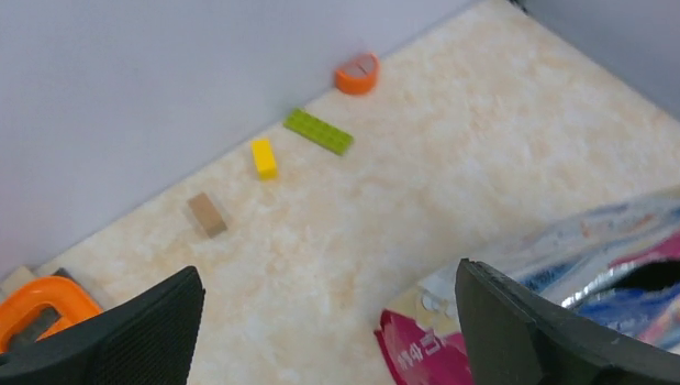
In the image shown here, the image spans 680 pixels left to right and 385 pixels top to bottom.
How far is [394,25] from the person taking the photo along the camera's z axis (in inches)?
27.98

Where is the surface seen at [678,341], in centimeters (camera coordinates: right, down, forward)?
(27.9, 12.2, 38.5)

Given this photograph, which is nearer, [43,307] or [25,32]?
[25,32]

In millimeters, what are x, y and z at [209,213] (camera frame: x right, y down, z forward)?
(-159, 26, 576)

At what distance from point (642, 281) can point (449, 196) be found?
0.365m

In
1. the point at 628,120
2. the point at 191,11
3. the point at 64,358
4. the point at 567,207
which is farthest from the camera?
the point at 628,120

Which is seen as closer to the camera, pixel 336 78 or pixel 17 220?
pixel 17 220

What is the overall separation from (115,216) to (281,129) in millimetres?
245

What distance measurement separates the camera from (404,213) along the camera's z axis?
0.607 metres

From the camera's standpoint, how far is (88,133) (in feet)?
1.579

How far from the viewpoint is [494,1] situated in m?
0.815

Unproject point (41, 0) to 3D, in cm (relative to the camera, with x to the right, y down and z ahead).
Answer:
(-23.1, -14.8, 36.7)

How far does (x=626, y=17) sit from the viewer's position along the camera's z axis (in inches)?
29.25

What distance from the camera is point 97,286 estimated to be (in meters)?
0.550

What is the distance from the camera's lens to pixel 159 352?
0.348 feet

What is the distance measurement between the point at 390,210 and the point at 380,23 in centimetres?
27.1

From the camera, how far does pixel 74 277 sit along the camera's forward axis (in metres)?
0.555

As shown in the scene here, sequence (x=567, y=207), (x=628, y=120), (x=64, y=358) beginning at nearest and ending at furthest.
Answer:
(x=64, y=358) < (x=567, y=207) < (x=628, y=120)

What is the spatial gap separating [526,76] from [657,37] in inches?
7.98

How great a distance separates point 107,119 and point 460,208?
1.394 feet

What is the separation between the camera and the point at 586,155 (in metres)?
0.658

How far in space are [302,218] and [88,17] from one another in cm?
31.6

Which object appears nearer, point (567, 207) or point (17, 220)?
point (17, 220)
